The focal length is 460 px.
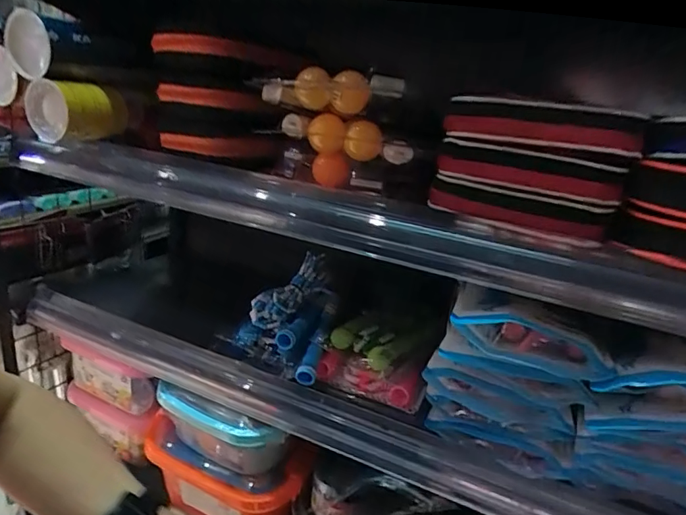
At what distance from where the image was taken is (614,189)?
0.36 m

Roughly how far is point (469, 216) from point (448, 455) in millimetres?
255

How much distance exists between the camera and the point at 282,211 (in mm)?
471

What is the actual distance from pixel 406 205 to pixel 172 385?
39.9cm

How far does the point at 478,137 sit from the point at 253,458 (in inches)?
18.83

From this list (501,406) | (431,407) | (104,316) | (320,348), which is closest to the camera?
(501,406)

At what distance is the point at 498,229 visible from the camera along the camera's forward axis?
1.365ft

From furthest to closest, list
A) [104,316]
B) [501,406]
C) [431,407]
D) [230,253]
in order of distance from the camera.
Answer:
[230,253], [104,316], [431,407], [501,406]

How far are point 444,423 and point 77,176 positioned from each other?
531 millimetres

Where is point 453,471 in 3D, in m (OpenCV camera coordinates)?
(0.116, 0.224, 0.487)

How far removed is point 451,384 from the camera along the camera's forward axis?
0.48 meters

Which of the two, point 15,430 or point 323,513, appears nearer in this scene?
point 15,430

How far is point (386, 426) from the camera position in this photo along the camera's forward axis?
0.52 meters

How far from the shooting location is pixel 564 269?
37.9 centimetres

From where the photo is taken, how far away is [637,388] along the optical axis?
0.38 m

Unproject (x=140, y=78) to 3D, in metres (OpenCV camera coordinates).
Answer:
(-0.224, -0.198, 0.513)

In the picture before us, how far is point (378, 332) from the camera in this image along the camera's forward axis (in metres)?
0.59

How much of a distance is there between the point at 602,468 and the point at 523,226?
245 mm

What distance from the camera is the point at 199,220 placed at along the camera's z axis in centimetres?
102.0

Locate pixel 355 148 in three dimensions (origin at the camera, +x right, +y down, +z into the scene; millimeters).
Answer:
(13, -108, 461)

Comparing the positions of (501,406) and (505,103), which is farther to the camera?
(501,406)

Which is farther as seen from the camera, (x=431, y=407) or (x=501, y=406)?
(x=431, y=407)

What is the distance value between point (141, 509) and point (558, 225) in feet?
1.36
